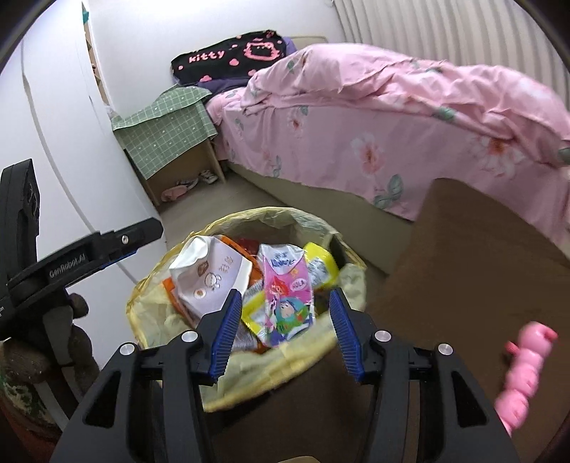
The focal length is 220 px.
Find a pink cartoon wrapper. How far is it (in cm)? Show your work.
Pixel: (289, 306)
Endpoints: (265, 295), (312, 293)
Apparent size = √((312 − 265)² + (295 − 293)²) = 47 px
Real size ≈ 5.1 cm
Depth = focal length × real size / apparent size = 220 × 5.1 / 47 = 23.9 cm
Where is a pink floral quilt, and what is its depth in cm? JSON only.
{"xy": [371, 123], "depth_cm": 43.0}
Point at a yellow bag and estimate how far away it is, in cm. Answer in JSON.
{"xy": [252, 375], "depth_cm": 14.6}
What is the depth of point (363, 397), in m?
0.11
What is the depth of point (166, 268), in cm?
26.1
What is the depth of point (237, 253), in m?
0.27
